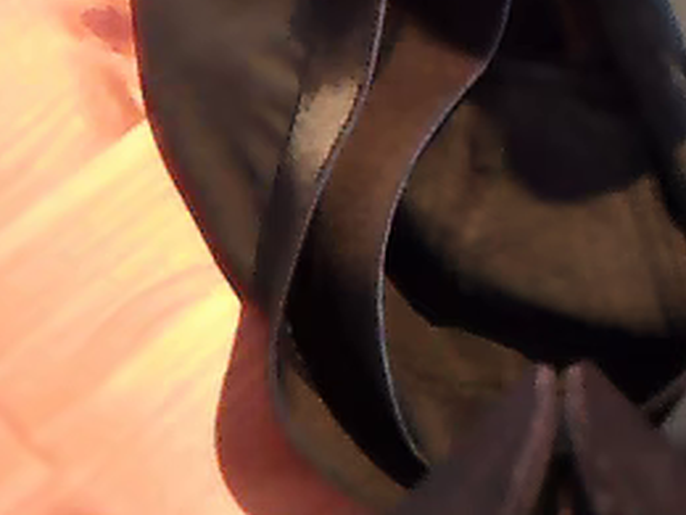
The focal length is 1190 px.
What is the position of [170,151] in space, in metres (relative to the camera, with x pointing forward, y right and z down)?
(0.278, -0.038, -0.024)

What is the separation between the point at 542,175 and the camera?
0.249 m

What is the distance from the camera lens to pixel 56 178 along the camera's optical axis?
277 mm

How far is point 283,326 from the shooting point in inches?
9.44

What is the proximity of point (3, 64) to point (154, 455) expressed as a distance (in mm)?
97

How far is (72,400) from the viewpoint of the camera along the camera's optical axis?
260 mm

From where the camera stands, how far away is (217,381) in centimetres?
26.2

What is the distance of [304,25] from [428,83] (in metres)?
0.036

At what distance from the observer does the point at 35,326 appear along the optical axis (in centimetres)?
26.5

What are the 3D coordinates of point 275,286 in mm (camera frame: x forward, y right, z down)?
(243, -13, 6)

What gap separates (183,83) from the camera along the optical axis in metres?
0.275

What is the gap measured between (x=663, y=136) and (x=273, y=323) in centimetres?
8.7

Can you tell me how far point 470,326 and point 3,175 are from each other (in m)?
0.108

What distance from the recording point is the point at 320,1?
0.798 ft

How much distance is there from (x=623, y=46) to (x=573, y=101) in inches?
0.64

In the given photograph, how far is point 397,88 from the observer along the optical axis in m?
0.234

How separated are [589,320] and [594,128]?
0.137 feet

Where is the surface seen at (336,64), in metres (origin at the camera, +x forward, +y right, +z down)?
(0.237, -0.001, -0.038)
